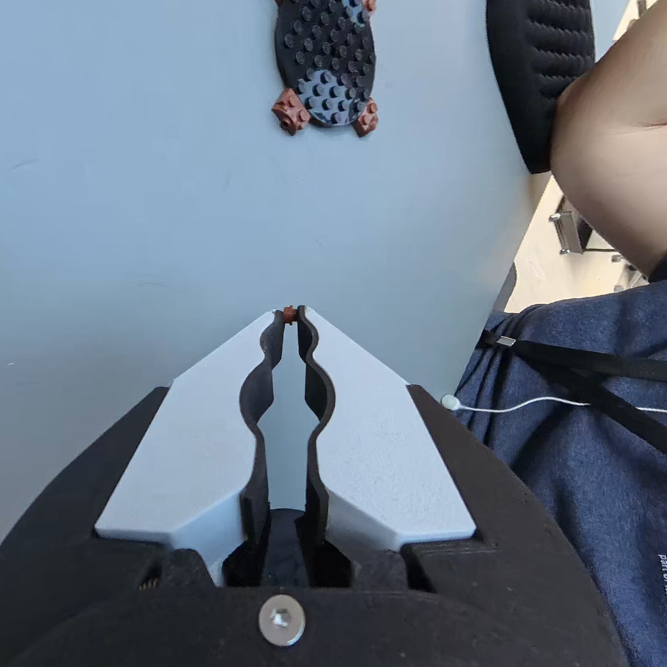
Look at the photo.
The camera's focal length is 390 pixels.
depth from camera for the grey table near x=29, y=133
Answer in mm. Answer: ~121 mm.
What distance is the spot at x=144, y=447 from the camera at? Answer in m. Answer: ~0.075 m.
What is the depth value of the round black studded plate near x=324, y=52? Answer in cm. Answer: ~19.2 cm.
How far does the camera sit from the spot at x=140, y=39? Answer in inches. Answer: ~5.5 in.
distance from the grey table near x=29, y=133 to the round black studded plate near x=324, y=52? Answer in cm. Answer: ~13.6 cm.
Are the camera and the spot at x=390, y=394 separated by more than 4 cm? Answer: Yep.
